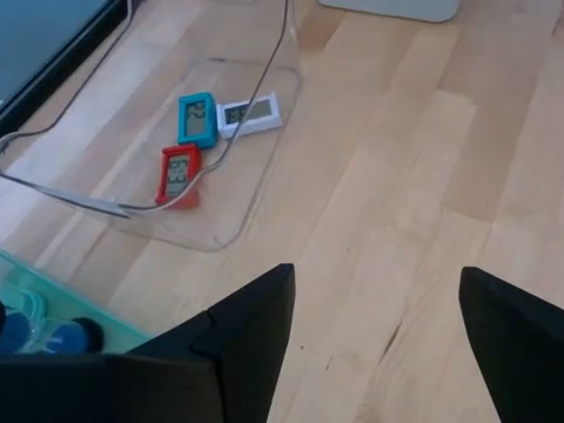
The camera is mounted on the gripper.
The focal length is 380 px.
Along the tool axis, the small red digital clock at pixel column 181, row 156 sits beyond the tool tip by 28 cm.
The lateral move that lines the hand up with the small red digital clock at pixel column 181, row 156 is 17 cm left.
